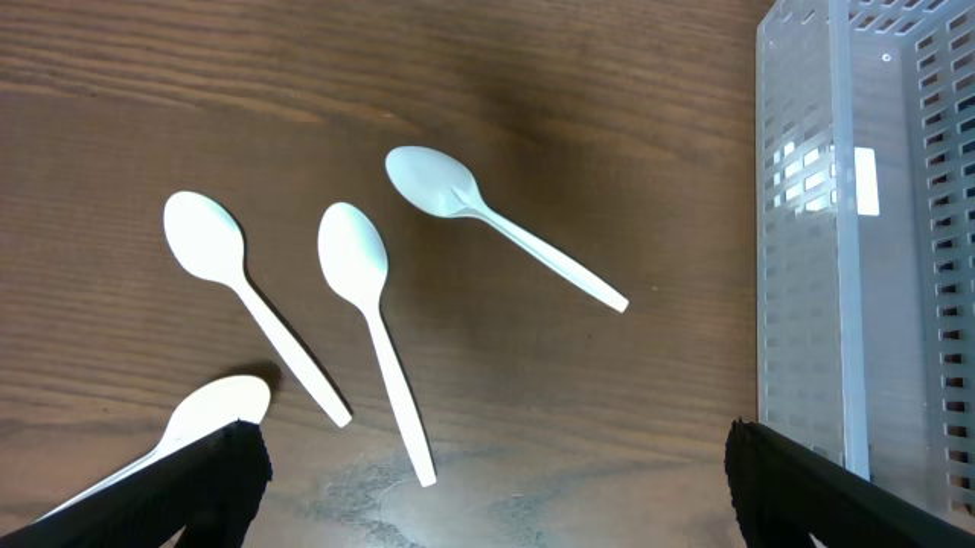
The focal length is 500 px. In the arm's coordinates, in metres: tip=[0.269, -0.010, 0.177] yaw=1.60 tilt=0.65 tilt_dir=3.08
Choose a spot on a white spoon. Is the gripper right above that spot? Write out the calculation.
White spoon: at (354, 259)
Going straight down, the gripper lands at: (466, 397)
Offset right in the image ~ -0.066 m
Offset up in the image ~ 0.078 m
Image right, in the arm's axes = (cos(yaw), sin(yaw)) = (cos(1.60), sin(1.60)) = (-0.029, 1.000)
Image up, in the arm's axes = (-sin(yaw), cos(yaw)) = (-1.000, -0.029)
Move = offset right * image right + offset up * image up = -0.066 * (-0.029, 1.000) + 0.078 * (-1.000, -0.029) = (-0.076, -0.068) m
Goal = tip + move = (0.269, -0.010) + (-0.076, -0.068) = (0.193, -0.078) m
Length of the move = sqrt((-0.076)**2 + (-0.068)**2) = 0.102 m
Lined up (within 0.02 m)? 0.102 >= 0.02, so no
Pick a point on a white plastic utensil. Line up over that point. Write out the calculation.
White plastic utensil: at (204, 236)
Going straight down, the gripper lands at: (466, 397)
Offset right in the image ~ -0.152 m
Offset up in the image ~ 0.089 m
Image right, in the arm's axes = (cos(yaw), sin(yaw)) = (cos(1.60), sin(1.60)) = (-0.029, 1.000)
Image up, in the arm's axes = (-sin(yaw), cos(yaw)) = (-1.000, -0.029)
Move = offset right * image right + offset up * image up = -0.152 * (-0.029, 1.000) + 0.089 * (-1.000, -0.029) = (-0.085, -0.155) m
Goal = tip + move = (0.269, -0.010) + (-0.085, -0.155) = (0.184, -0.165) m
Length of the move = sqrt((-0.085)**2 + (-0.155)**2) = 0.177 m
Lined up before moving (within 0.02 m)? 0.177 >= 0.02, so no
